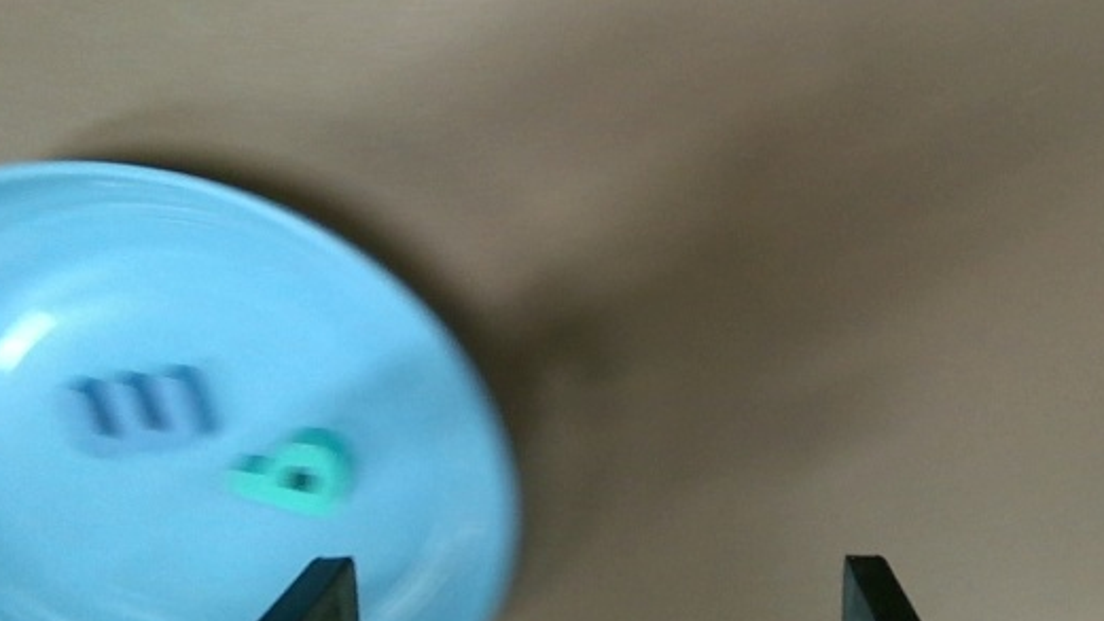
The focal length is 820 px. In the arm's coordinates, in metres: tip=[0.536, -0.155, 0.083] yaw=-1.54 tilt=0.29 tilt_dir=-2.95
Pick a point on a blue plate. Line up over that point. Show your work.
Blue plate: at (217, 401)
Spot straight below the gripper: (604, 360)
Offset right in the image ≈ -0.113 m
Offset up in the image ≈ -0.004 m
Image right, in the arm's axes = (cos(yaw), sin(yaw)) = (cos(-1.54), sin(-1.54)) = (0.031, -1.000)
Image up, in the arm's axes = (-sin(yaw), cos(yaw)) = (1.000, 0.031)
Move = offset right × image right + offset up × image up = -0.113 × (0.031, -1.000) + (-0.004) × (1.000, 0.031) = (-0.008, 0.113) m
Target = tip + move = (0.536, -0.155) + (-0.008, 0.113) = (0.528, -0.042) m
Length of the move = √((-0.008)² + 0.113²) = 0.113 m
Lined up to begin with (within 0.02 m)? 0.113 ≥ 0.02, so no
